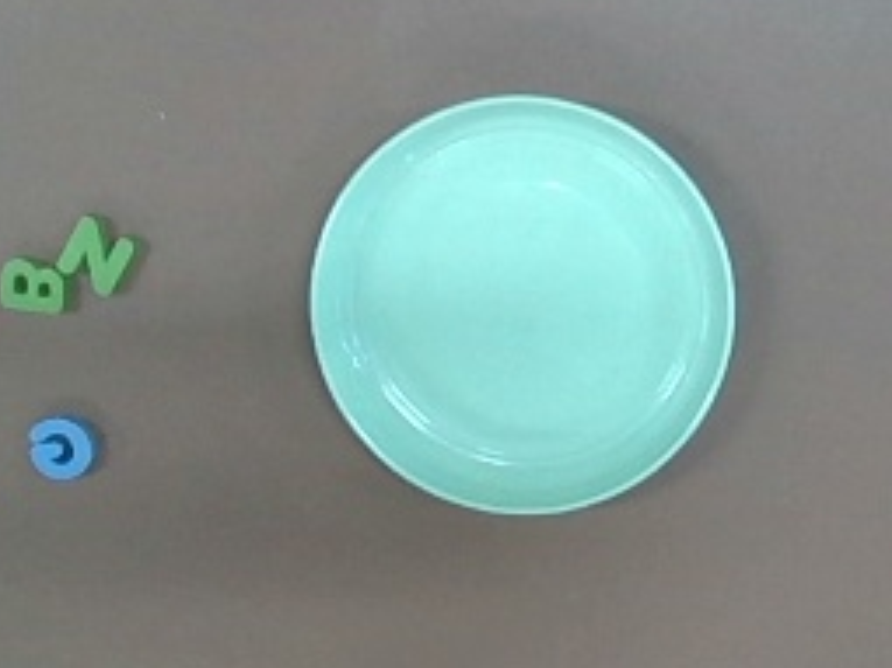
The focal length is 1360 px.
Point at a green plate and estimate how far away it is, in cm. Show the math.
Pixel: (519, 267)
Opposite edges: (313, 304), (732, 304)
Size in pixels = 732 - 313 = 419 px
Actual size ≈ 19.7 cm
Distance from the camera = focal length * actual size / size in pixels = 1360 * 19.7 / 419 = 63.9 cm
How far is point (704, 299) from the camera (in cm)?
64.2
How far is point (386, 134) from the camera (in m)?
0.64
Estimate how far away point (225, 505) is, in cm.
68.0
